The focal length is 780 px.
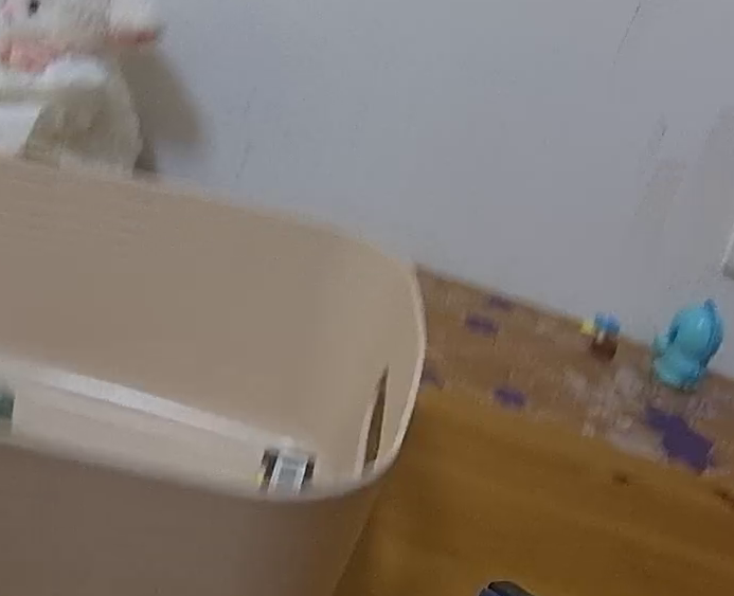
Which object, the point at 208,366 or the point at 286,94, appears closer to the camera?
the point at 208,366

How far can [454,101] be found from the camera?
61.5cm

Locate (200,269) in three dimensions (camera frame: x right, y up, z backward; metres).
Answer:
(-0.075, 0.013, -0.356)

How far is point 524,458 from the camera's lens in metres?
0.440

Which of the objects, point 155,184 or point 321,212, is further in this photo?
point 321,212

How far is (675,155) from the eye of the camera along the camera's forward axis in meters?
0.596

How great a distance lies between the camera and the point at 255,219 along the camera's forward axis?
0.349m

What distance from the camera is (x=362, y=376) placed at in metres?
0.338

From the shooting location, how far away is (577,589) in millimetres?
346

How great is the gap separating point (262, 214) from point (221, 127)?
1.096ft

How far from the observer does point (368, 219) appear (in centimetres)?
66.1

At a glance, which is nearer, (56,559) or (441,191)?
(56,559)

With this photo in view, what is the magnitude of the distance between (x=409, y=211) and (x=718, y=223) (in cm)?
25.8

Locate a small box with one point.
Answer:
(287, 471)

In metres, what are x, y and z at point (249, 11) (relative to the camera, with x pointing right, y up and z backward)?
(-0.088, 0.236, -0.616)

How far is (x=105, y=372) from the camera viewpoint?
1.228ft

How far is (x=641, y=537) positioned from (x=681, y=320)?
235 mm

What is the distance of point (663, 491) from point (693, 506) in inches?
0.83

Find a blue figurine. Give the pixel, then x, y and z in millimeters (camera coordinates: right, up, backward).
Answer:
(687,342), at (248, -27, -577)
